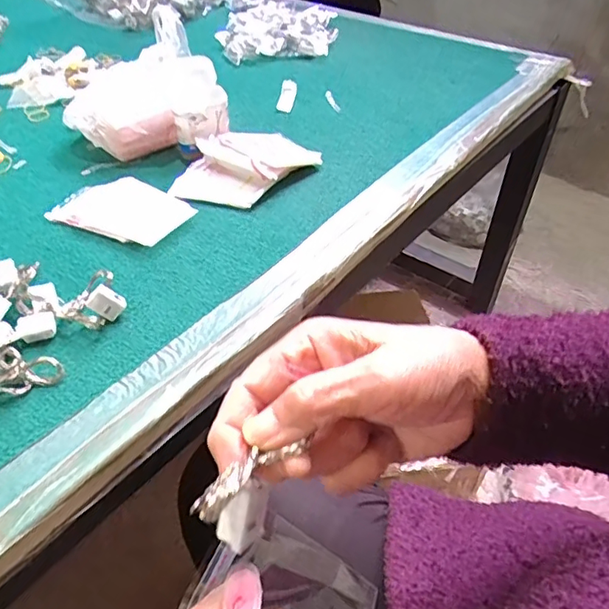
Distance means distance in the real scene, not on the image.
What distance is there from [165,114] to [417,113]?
0.35 m

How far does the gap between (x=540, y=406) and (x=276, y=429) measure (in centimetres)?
12.2

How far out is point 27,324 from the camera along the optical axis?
428 millimetres

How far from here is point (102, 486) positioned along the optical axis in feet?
1.18

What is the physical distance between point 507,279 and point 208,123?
1.01 meters

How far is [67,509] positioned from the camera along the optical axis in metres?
0.34

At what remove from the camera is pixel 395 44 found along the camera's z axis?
957 mm

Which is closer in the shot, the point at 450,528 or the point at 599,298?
the point at 450,528

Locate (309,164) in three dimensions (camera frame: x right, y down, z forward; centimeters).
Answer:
(0.6, -16.5, 62.6)

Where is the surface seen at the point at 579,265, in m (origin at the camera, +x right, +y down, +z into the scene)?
(0.744, -0.105, 1.433)

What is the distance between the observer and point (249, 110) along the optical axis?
0.75 meters

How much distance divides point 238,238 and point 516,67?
0.63 metres

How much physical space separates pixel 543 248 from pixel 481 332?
1360 mm

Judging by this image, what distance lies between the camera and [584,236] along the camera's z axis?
1521mm

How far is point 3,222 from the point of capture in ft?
1.81

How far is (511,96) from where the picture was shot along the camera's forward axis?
79.3cm

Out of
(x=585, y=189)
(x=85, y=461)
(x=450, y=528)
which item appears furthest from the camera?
(x=585, y=189)

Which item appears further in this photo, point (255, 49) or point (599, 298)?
point (599, 298)

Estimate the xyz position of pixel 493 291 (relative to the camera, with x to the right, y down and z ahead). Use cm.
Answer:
(45.5, -3.1, 127.5)

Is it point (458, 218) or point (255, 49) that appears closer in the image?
point (255, 49)

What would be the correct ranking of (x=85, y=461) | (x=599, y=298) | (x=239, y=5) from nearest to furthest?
1. (x=85, y=461)
2. (x=239, y=5)
3. (x=599, y=298)

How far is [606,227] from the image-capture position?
5.110 feet

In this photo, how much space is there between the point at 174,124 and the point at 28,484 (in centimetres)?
42.7
